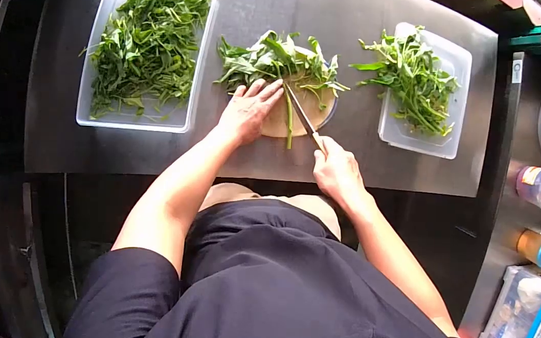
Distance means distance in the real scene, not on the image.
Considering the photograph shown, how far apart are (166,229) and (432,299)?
40.0 centimetres

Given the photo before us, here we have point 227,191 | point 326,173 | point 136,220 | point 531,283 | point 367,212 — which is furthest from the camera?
point 531,283

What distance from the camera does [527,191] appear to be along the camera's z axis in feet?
2.601

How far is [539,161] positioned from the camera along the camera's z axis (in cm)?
83.1

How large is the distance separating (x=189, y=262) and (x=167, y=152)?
0.342 meters

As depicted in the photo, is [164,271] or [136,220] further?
[136,220]

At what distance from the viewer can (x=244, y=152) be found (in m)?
0.784

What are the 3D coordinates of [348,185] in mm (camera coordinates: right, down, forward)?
(131, 28, 516)

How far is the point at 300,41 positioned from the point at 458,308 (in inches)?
44.71

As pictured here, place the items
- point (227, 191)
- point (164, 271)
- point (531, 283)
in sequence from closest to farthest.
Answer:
point (164, 271) → point (227, 191) → point (531, 283)

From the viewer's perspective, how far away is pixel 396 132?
79.3 centimetres

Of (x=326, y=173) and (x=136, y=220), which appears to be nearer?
(x=136, y=220)

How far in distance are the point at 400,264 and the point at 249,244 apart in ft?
0.757

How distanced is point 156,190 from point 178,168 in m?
0.058

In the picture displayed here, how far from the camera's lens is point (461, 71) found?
79.1 centimetres

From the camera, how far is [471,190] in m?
0.922

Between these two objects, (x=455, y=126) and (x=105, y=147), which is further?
(x=455, y=126)

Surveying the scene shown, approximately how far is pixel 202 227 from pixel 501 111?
3.312 ft

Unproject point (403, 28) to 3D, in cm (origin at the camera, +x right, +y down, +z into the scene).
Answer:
(33.3, -38.9, 73.0)

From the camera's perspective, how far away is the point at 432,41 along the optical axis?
0.766m

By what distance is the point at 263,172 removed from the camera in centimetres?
78.5

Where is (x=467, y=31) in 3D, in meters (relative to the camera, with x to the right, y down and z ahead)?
(0.580, -0.458, 0.771)

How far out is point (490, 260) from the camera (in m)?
0.910
